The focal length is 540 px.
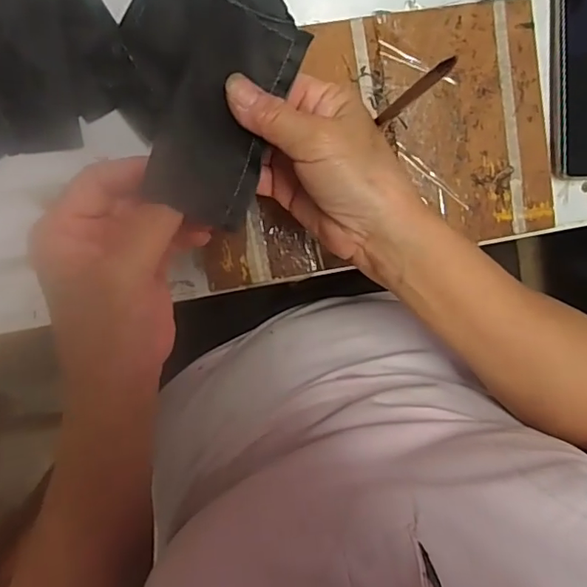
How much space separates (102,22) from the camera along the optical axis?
0.363m

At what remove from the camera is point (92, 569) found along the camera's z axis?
12.16 inches

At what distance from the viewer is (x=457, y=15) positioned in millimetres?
379

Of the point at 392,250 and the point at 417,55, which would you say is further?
the point at 417,55

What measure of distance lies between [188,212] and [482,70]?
0.264 meters

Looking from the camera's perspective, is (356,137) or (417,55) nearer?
(356,137)

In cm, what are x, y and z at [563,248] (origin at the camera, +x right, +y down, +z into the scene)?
(49.1, -8.4, 95.1)

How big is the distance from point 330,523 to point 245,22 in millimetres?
243

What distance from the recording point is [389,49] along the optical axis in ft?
1.249

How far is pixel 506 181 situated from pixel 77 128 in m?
0.319

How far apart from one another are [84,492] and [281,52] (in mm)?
245

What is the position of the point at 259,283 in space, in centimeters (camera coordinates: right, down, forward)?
(-2.4, -0.9, 40.6)

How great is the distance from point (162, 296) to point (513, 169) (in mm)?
285

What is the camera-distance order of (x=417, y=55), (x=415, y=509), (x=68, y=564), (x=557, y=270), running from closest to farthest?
1. (x=415, y=509)
2. (x=68, y=564)
3. (x=417, y=55)
4. (x=557, y=270)

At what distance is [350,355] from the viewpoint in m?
0.383

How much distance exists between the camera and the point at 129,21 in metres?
0.362

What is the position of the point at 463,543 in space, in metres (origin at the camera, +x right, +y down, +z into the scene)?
(0.072, 0.103, 0.233)

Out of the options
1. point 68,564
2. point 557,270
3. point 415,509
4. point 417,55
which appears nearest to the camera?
point 415,509

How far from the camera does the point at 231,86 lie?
10.28 inches

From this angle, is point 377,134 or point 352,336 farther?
point 352,336

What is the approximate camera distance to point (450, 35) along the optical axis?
1.254 feet

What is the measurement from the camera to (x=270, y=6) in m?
0.357

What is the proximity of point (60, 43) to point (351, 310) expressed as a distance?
279mm
